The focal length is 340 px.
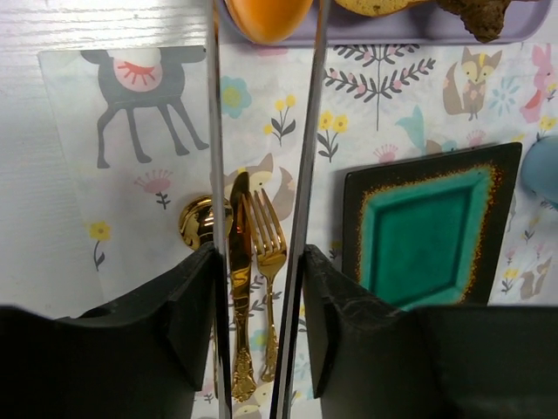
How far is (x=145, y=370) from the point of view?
6.8cm

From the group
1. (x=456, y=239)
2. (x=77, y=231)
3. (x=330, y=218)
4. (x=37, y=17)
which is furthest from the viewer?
(x=456, y=239)

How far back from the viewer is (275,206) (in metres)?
0.275

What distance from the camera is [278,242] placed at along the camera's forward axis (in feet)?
0.872

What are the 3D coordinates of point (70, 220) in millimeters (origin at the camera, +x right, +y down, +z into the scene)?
(-131, 5, 219)

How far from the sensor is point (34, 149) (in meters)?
0.198

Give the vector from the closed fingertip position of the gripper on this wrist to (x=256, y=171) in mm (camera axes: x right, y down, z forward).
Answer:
(-6, -48, 109)

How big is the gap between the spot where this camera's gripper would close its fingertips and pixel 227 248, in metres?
0.122

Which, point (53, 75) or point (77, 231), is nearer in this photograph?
point (53, 75)

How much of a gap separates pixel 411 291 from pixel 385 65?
232mm

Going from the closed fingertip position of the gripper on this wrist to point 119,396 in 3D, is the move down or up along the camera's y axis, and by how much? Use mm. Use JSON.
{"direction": "down", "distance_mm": 17}

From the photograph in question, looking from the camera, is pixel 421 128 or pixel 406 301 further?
pixel 406 301

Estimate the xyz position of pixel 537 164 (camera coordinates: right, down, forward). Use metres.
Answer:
(0.291, -0.053, 0.371)

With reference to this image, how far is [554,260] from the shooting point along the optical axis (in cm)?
48.9

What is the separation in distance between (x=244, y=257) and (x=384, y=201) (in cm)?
13.3

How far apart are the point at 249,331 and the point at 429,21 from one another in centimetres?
30.1

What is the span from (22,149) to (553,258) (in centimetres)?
62.8

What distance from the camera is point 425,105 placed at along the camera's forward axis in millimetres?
299

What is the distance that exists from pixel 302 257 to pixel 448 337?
0.103 m

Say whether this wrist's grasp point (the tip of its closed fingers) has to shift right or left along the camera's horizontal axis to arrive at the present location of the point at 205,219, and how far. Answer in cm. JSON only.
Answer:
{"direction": "left", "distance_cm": 4.0}

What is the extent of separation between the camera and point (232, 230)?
0.858 feet

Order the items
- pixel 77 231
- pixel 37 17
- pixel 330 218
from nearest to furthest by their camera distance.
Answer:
pixel 37 17 < pixel 77 231 < pixel 330 218

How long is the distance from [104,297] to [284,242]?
13.8 centimetres

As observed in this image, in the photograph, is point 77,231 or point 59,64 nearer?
point 59,64

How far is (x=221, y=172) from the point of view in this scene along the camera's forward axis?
24.2 centimetres

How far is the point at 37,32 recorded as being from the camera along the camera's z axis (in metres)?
0.181

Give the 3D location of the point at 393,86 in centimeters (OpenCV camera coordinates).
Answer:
(10.0, -10.4, 28.0)
